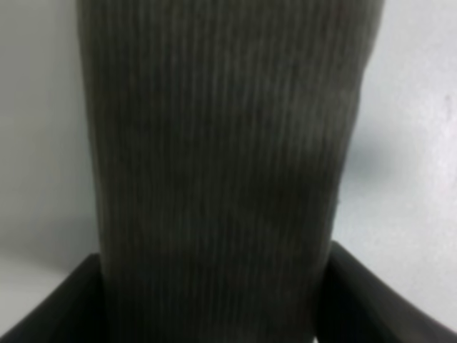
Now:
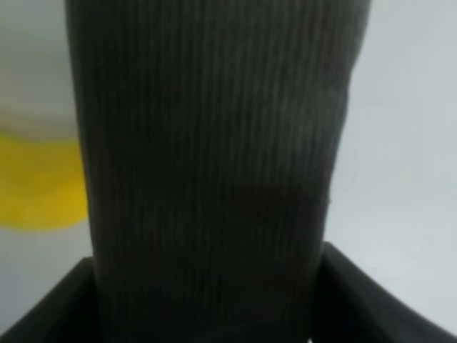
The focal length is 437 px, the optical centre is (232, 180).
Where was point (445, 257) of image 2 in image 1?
out of view
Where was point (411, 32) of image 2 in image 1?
out of view
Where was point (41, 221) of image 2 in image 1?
out of view
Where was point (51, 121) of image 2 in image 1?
out of view
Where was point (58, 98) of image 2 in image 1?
out of view
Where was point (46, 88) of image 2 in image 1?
out of view
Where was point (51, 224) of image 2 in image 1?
out of view
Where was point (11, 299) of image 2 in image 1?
out of view
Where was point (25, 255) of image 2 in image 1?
out of view
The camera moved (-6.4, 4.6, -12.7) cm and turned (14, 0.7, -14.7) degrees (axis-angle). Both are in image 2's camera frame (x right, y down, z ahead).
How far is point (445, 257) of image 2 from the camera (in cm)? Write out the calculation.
Match in image 1: out of view, so can't triangulate
Depth ≈ 24.3 cm
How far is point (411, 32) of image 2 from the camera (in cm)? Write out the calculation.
Match in image 1: out of view, so can't triangulate
Depth ≈ 22.0 cm
